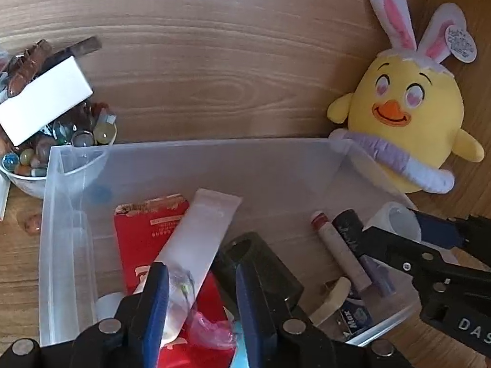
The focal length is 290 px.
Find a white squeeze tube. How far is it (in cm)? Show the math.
Position in the image: (190, 249)
Endpoints: (159, 252), (206, 274)
Size in the image = sqrt((206 - 159)^2 + (274 - 252)^2) = 52 px
Physical size ≈ 3.1 cm
Distance from the camera = focal length * physical size / size in the image = 290 * 3.1 / 52 = 17.3 cm
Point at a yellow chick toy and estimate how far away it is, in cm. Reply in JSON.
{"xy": [402, 111], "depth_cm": 25.7}
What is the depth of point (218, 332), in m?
0.144
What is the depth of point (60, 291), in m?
0.120
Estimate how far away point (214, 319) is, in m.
0.156
